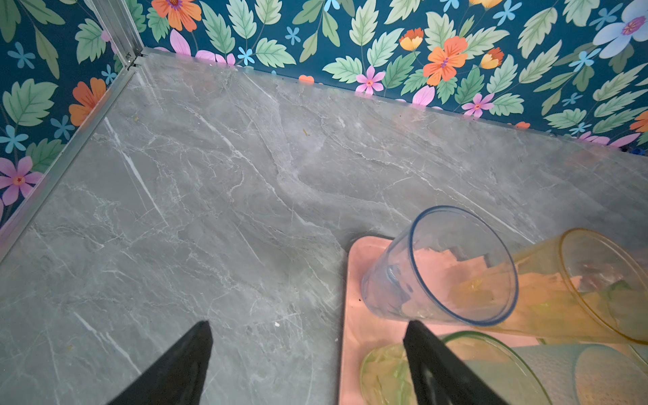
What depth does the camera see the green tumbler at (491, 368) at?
About 14.4 cm
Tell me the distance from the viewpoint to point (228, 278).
About 27.2 cm
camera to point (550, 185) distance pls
About 42.8 cm
